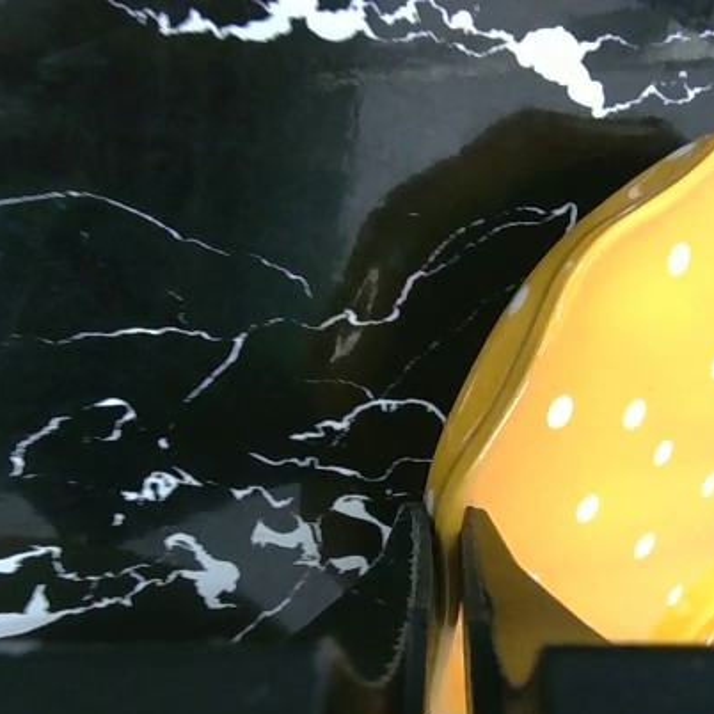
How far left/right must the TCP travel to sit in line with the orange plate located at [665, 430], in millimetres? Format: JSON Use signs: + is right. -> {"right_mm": 61}
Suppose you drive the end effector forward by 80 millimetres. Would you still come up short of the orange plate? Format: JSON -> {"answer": false}
